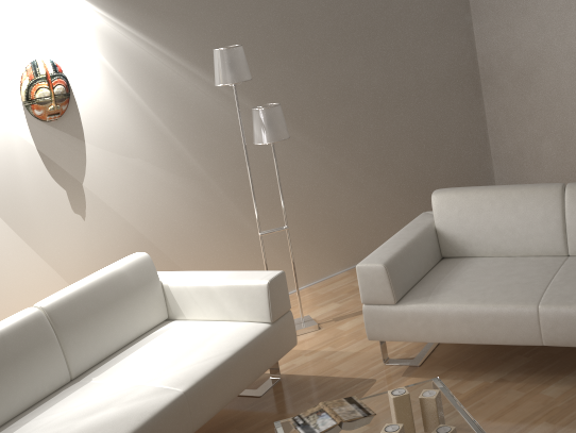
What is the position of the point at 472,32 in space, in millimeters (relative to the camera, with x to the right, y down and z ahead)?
(1388, -1380, 6843)

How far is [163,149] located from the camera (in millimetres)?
5521

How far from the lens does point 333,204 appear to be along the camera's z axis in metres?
6.27

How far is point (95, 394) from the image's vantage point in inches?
162

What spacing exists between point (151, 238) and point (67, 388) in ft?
4.74

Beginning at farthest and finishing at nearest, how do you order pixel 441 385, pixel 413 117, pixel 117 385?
pixel 413 117 > pixel 117 385 > pixel 441 385

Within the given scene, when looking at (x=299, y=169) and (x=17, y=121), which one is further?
(x=299, y=169)

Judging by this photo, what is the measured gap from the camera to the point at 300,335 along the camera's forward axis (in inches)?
213

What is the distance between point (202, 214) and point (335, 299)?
97 cm

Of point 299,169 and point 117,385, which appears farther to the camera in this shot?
point 299,169

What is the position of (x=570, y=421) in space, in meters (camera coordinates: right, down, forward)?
(1.17, 0.84, 3.90)

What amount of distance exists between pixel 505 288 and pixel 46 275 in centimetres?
245

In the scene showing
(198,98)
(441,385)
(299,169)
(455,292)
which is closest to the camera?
(441,385)

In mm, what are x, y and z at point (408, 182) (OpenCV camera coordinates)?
(858, -240, 6624)

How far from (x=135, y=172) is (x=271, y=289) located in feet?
4.33

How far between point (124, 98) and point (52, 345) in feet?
5.37

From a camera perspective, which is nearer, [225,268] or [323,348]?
[323,348]

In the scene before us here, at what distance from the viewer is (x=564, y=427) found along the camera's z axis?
3.87 m

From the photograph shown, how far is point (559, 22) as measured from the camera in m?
6.16

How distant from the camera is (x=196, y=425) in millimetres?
4069

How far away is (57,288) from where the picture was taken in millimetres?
5277

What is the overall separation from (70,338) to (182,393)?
0.64 m

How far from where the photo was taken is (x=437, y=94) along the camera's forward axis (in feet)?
22.0
